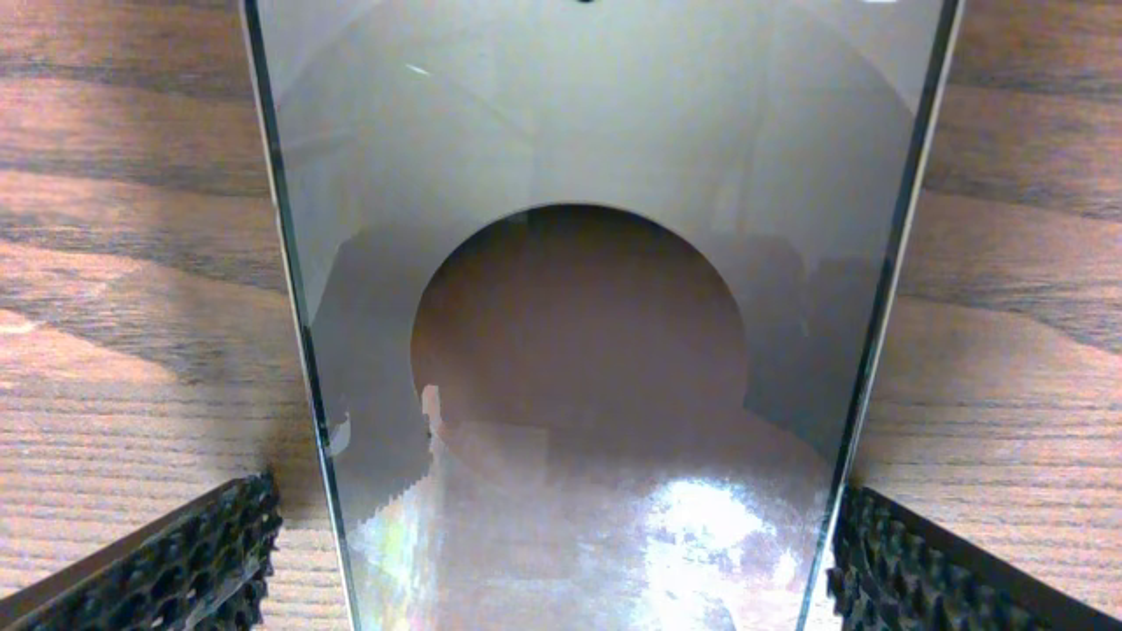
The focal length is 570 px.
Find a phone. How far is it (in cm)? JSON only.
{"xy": [598, 181], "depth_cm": 7.0}
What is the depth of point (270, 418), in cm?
9.5
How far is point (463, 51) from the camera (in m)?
0.066
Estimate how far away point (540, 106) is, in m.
0.067
